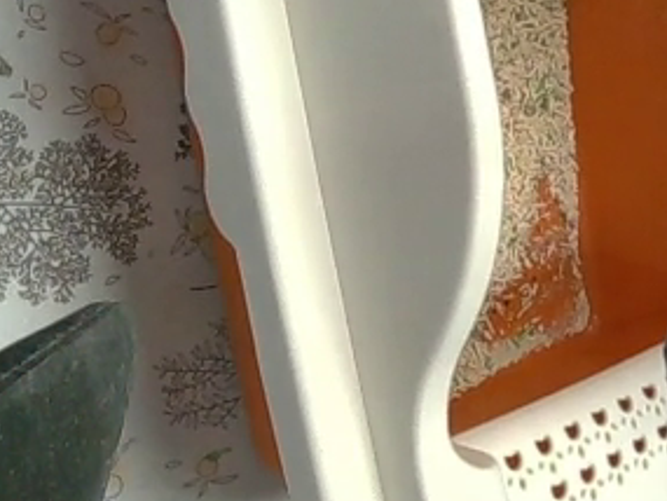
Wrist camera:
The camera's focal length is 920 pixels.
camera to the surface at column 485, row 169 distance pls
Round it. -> I'd say 23 centimeters.
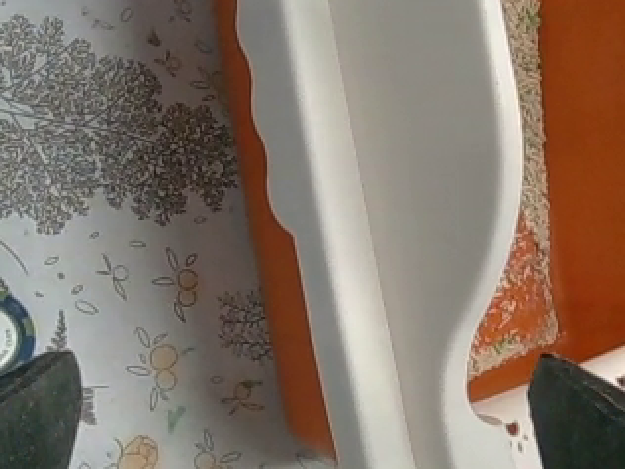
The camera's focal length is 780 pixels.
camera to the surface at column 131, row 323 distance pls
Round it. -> I'd say 33 centimeters.
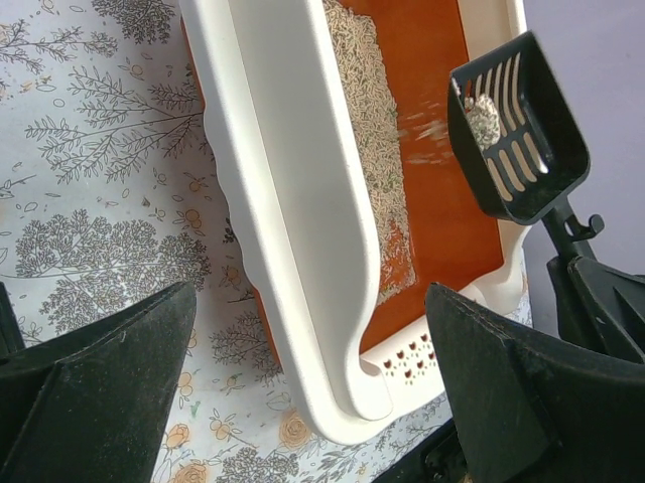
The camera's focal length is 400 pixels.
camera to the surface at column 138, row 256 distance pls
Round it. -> I'd say 30 centimeters.
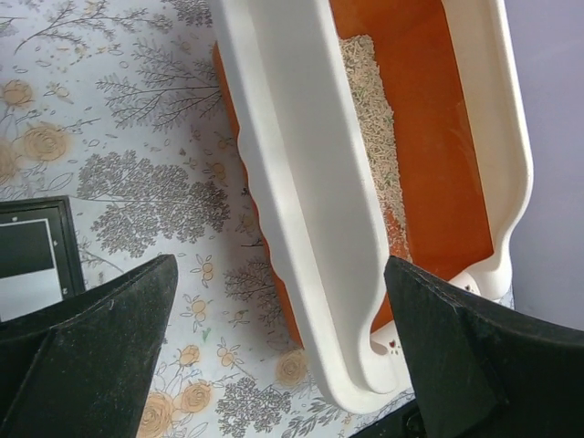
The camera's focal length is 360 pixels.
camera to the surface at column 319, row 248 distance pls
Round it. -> I'd say 26 centimeters.
